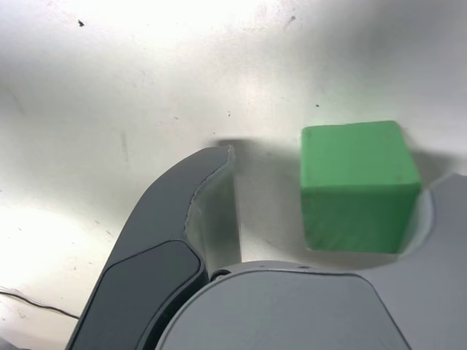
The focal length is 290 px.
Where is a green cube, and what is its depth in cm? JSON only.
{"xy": [360, 179], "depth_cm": 9.5}
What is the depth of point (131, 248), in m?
0.08
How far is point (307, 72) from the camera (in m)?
0.11
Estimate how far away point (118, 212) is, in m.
0.20
